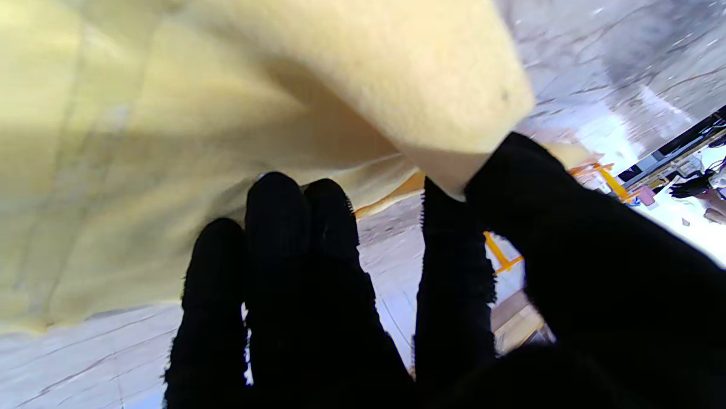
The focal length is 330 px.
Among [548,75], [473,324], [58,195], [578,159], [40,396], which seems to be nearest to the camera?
[58,195]

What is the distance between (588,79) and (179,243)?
190 mm

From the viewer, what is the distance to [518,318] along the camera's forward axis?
2.210 feet

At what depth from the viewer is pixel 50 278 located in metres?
0.093

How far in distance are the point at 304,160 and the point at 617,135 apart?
323 millimetres

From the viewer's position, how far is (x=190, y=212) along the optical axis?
0.316 feet

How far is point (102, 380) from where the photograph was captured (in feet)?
0.649

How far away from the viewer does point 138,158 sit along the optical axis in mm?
72

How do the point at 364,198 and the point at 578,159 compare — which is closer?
the point at 364,198

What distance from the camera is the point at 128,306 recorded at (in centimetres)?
13.0

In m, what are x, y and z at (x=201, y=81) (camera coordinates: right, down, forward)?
(-0.032, -0.024, 0.064)

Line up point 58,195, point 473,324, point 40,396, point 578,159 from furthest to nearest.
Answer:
point 578,159 → point 40,396 → point 473,324 → point 58,195

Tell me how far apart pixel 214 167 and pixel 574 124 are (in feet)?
0.716

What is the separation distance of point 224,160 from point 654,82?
276 millimetres

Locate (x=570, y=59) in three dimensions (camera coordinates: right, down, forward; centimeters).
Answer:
(8.3, -5.8, 13.3)

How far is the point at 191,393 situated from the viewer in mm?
83

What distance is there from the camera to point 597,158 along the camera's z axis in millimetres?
360

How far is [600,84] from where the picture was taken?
0.567ft

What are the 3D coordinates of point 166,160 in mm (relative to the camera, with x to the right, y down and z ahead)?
(-46, -10, 77)

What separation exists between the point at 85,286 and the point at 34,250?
2.8 cm

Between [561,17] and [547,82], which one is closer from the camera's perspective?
[561,17]

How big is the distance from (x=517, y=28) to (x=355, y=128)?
2.24 inches

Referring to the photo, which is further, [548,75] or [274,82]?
[548,75]
